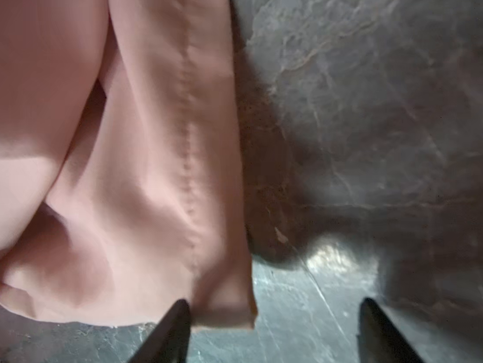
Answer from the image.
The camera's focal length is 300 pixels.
Prompt: With depth held fixed, what translation aligns the gripper with the pink cloth seen at (48, 189) (cm)? Tell me briefly.
Response: 10.0 cm to the left and 1.1 cm up.

Prompt: How far forward must the end effector still travel before its fingertips draw even with the pink cloth seen at (48, 189) (cm)? Tell me briefly.
Response: Approx. 5.3 cm.

